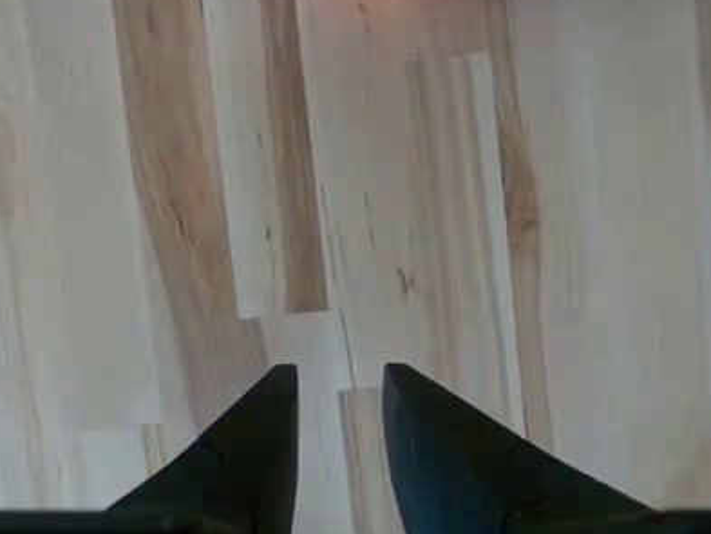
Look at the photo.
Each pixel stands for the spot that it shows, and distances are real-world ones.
Give an estimate of the distance between point column 120, row 143 and point column 558, row 29. Reply in plain English.
Measured in 3D, the distance from point column 120, row 143 to point column 558, row 29 is 21.5cm.
Distance, point column 440, row 319 to point column 339, row 11? Reply in plain English.
A straight line from point column 440, row 319 to point column 339, row 11 would be 15.4cm long.
Please tell me the depth of point column 339, row 11 as seen from the camera. Reply in plain English.
From where the picture was taken, point column 339, row 11 is about 28.3cm away.
What is the distance between the camera and point column 364, row 411? Reply in plain English.
The camera sees point column 364, row 411 at a depth of 28.8cm.
